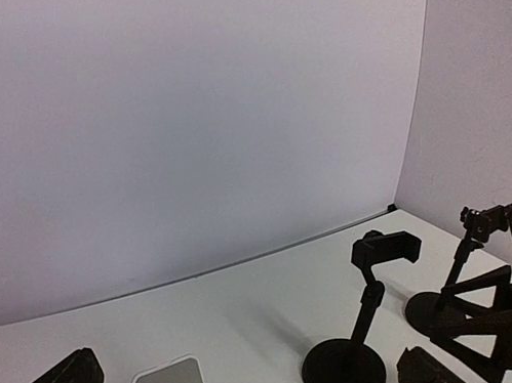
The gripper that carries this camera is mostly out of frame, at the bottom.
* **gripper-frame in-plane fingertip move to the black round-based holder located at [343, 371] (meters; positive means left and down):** (-0.12, 0.28)
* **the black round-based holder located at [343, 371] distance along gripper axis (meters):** 0.20
